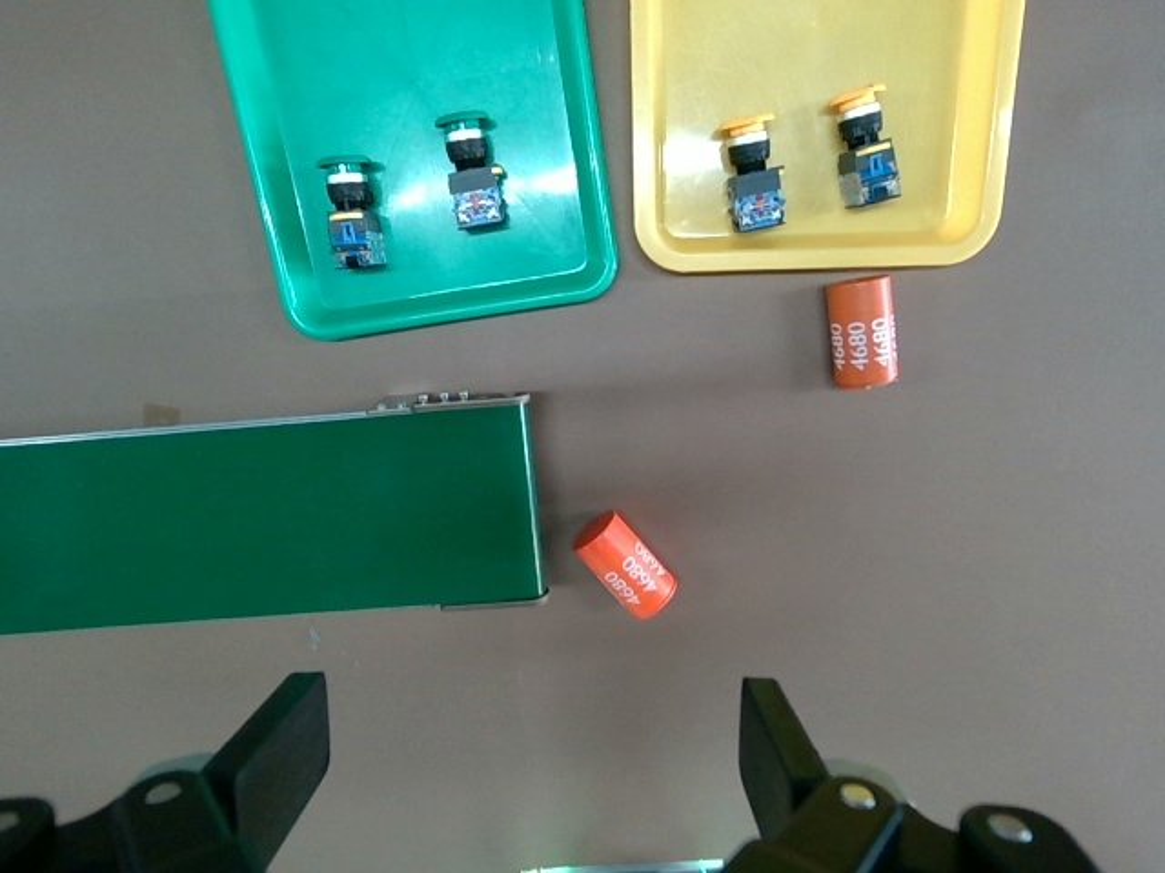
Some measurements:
- how far the yellow tray @ 718,62 from the green tray @ 334,77
(Unit: centimeters)
- I get 27.9 centimeters.
- For the orange cylinder @ 860,304, is its width over 2 centimeters? Write 1 for yes and 0 for no.
- 1
- Please tell me the depth of the orange cylinder @ 860,304 as seen from the camera. (Unit: centimeters)
- Its depth is about 51.4 centimeters.
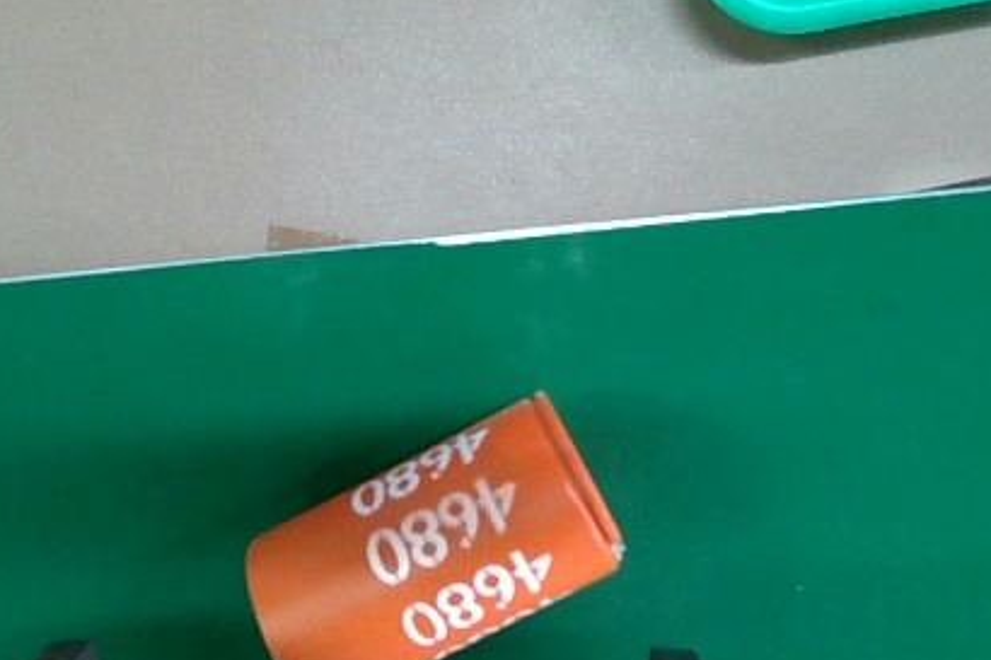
- Please tell me the depth of the orange cylinder as seen from the camera. (Unit: centimeters)
- Its depth is about 18.5 centimeters.
